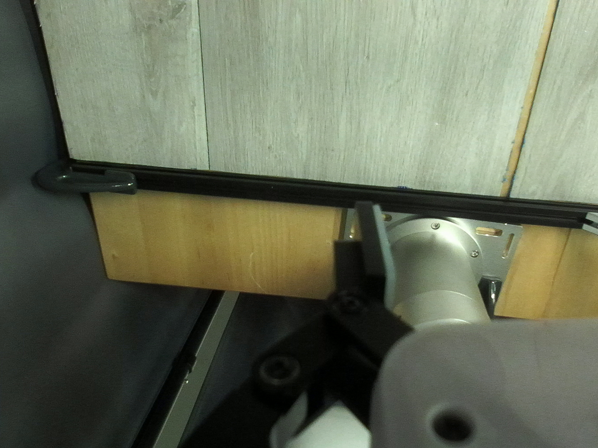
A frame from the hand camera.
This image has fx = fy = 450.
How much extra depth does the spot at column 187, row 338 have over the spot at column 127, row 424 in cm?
15.9 cm.
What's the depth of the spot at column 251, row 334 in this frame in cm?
78.9 cm.
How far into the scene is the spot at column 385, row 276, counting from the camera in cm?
10.9 cm.
